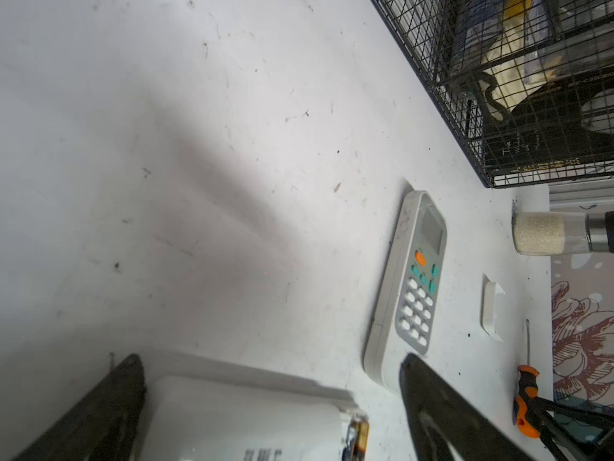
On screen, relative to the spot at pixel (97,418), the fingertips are higher.
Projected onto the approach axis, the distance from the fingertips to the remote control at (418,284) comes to 8.9 centimetres.
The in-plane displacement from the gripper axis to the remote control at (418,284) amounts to 10.7 centimetres right and 4.5 centimetres down.
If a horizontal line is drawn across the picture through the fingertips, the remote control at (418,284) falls above it.
